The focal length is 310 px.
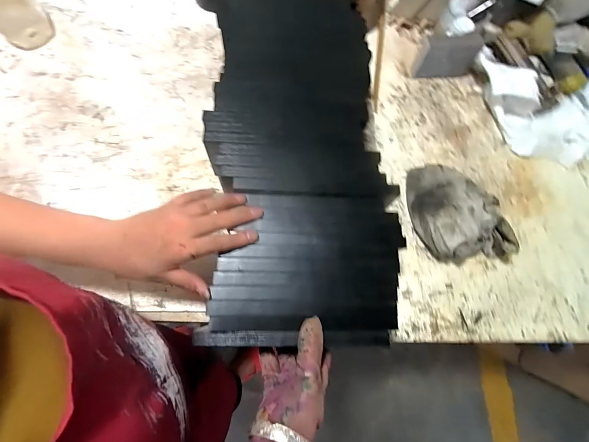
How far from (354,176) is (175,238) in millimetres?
224

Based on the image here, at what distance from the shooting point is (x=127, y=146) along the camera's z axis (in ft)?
1.57

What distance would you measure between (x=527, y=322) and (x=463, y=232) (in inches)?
7.22

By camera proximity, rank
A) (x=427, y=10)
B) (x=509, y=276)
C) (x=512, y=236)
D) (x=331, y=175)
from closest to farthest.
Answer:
(x=331, y=175) < (x=512, y=236) < (x=509, y=276) < (x=427, y=10)

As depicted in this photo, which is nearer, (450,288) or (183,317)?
(183,317)

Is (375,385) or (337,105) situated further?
(375,385)

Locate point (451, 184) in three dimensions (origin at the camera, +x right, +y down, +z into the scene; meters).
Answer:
(0.232, -0.054, 0.456)

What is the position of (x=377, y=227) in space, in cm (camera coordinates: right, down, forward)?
(9.9, 0.8, 36.8)

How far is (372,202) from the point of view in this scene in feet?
1.24

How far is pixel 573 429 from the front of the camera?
4.668ft

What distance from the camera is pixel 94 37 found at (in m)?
0.54

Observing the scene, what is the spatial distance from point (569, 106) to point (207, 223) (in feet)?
2.22

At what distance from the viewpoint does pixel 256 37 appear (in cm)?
44.9

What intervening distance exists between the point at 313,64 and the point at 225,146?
0.18 metres

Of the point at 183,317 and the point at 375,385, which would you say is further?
the point at 375,385

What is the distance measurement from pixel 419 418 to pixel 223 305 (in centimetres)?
124.6

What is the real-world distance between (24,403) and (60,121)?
1.522 feet

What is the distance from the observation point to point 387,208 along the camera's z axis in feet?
1.24

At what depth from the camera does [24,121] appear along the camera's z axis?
47.7 cm

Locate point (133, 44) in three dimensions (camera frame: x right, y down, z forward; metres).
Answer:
(-0.283, -0.309, 0.539)

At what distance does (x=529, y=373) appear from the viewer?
4.190 feet

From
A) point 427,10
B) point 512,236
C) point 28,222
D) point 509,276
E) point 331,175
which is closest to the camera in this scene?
point 28,222

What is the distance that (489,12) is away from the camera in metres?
0.58
